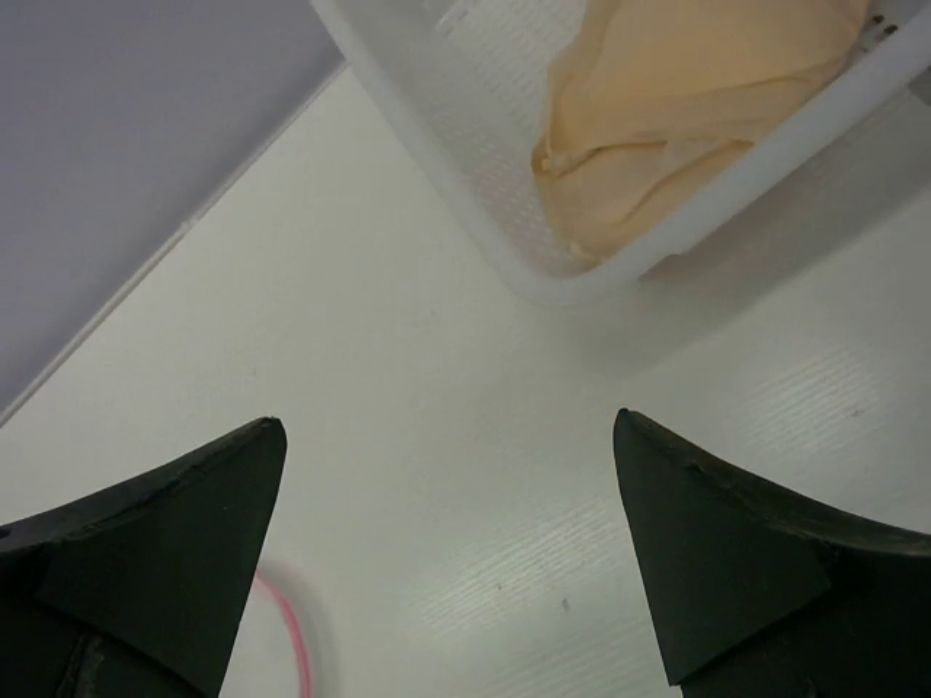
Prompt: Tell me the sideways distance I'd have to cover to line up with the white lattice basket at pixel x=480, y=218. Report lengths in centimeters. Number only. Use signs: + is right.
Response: 1.2

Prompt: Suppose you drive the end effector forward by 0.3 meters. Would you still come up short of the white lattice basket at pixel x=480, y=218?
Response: no

